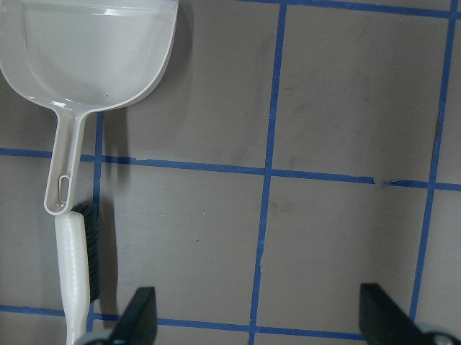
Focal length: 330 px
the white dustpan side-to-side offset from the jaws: Left by 20.7 cm
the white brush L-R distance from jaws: Left by 21.8 cm
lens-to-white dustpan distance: 46.7 cm
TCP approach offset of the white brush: 27.0 cm
